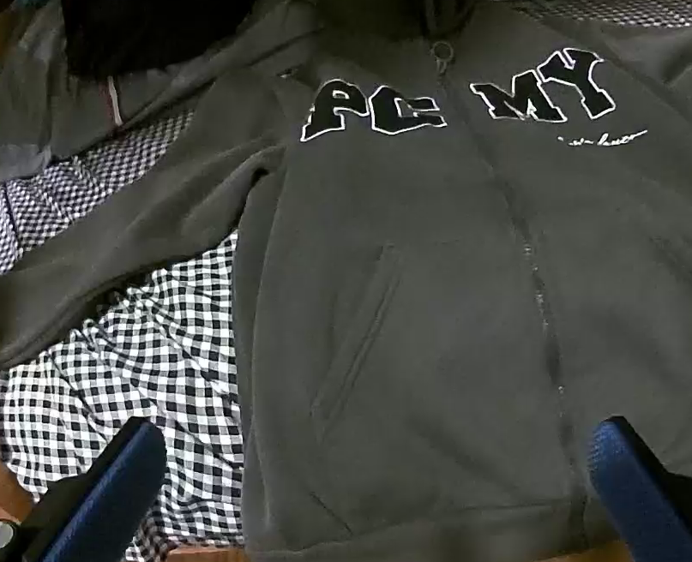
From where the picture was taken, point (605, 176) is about 41.6 cm away.
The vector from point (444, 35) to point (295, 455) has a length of 52.6 cm.
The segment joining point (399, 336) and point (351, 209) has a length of 11.8 cm.
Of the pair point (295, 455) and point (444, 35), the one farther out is point (444, 35).
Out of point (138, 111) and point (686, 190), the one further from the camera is point (138, 111).
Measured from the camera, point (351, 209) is 43.6 cm away.
